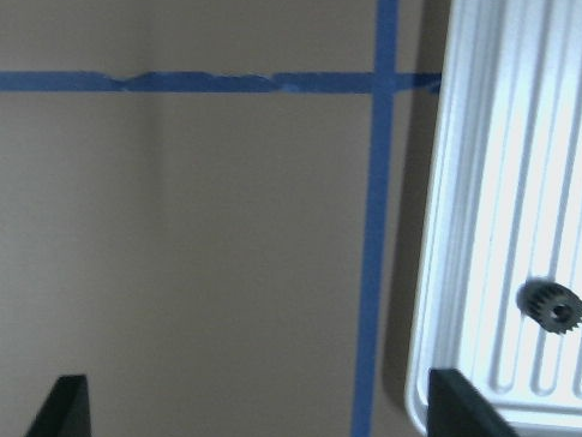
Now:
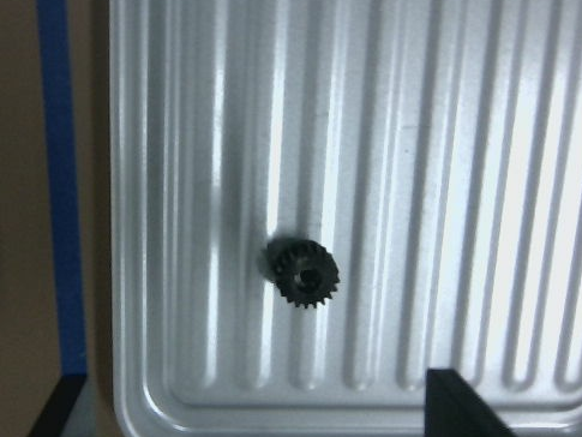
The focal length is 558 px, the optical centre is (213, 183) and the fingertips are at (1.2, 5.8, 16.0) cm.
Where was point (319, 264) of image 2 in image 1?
[569, 302]
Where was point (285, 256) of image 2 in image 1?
[542, 294]
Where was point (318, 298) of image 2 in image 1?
[567, 327]
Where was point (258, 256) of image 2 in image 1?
[516, 293]
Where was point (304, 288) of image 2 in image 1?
[556, 319]
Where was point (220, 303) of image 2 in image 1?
[483, 326]
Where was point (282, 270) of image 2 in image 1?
[541, 305]
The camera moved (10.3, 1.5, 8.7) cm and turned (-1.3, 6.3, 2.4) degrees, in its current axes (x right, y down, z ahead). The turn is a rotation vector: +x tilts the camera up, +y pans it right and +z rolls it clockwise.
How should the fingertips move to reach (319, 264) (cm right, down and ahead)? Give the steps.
Same point in image 1: (569, 302)
Lens distortion: small
Corrected for the turn = (569, 302) rotated by (1.3, -6.3, -2.4) degrees = (491, 269)
Shift in x = 491 − 319 = 172 px
Pixels from centre = 491 − 213 = 278 px
Depth = (focal length × move right − pixels from centre × move ahead) ÷ shift = (558 × 10.3 − 278 × 8.7) ÷ 172 = (5747.4 − 2418.6) ÷ 172 = 3328.8 ÷ 172 = 19.4 cm
Right of the camera = (x − centre x) × depth ÷ focal length = (319 − 213) × 19.4 ÷ 558 = 3.7 cm
Down from the camera = (y − centre y) × depth ÷ focal length = (264 − 183) × 19.4 ÷ 558 = 2.8 cm
Offset = (right, down, depth) − fingertips = (3.7, 2.8, 19.4) − (1.2, 5.8, 16.0) = (2.5, -3.0, 3.4) cm
Is that point where the fingertips would close? no
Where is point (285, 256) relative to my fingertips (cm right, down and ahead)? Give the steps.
Same point in image 1: (542, 294)
Lens distortion: small
Corrected for the turn = (542, 294) rotated by (1.3, -6.3, -2.4) degrees = (467, 263)
Shift in x = 467 − 285 = 182 px
Pixels from centre = 467 − 213 = 254 px
Depth = (focal length × move right − pixels from centre × move ahead) ÷ shift = (558 × 10.3 − 254 × 8.7) ÷ 182 = (5747.4 − 2209.8) ÷ 182 = 3537.6 ÷ 182 = 19.4 cm
Right of the camera = (x − centre x) × depth ÷ focal length = (285 − 213) × 19.4 ÷ 558 = 2.5 cm
Down from the camera = (y − centre y) × depth ÷ focal length = (256 − 183) × 19.4 ÷ 558 = 2.5 cm
Offset = (right, down, depth) − fingertips = (2.5, 2.5, 19.4) − (1.2, 5.8, 16.0) = (1.3, -3.3, 3.4) cm
Is that point where the fingertips would close? no
